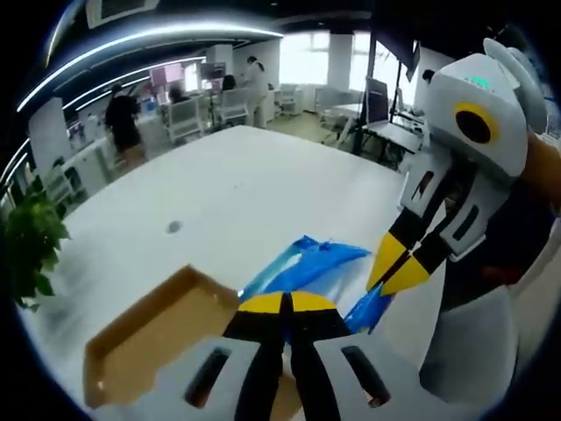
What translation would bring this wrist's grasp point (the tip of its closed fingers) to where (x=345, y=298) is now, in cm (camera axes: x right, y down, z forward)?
(10.3, 10.3, 15.6)

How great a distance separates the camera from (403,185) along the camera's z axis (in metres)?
0.567

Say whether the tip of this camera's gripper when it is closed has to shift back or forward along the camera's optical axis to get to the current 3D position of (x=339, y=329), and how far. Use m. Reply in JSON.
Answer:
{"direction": "back", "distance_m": 0.063}

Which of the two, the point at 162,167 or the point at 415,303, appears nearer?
the point at 415,303

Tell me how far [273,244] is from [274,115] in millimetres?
4445

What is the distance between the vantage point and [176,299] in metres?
0.248

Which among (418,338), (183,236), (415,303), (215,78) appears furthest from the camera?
(215,78)

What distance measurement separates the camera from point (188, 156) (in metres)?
0.719

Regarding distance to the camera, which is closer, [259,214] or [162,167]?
[259,214]

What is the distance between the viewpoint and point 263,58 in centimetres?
416.5

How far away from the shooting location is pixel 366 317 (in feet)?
0.355

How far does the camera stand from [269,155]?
69.9 cm

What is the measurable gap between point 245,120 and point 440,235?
355.1cm

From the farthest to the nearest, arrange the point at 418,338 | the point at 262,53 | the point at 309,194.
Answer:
the point at 262,53
the point at 309,194
the point at 418,338

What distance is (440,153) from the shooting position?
9.7 cm

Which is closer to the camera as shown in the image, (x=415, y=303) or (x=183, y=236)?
(x=415, y=303)

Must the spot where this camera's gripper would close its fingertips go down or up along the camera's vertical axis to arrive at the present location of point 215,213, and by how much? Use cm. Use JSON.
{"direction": "up", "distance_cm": 3.9}

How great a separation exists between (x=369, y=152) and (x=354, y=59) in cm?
317.7

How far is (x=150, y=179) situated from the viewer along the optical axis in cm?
57.7

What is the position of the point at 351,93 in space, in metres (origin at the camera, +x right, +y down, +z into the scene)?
(1.594, -2.851, 3.736)

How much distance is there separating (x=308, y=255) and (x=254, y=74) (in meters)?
3.638

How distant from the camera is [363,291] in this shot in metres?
0.289

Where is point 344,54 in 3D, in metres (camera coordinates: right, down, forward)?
(1.430, -3.829, 3.250)

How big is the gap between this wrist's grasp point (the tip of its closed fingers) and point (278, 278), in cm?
1.7

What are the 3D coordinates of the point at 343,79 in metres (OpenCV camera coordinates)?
(1.398, -3.246, 3.667)

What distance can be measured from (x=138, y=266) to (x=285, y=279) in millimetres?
373

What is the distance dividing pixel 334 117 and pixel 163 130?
8.308 ft
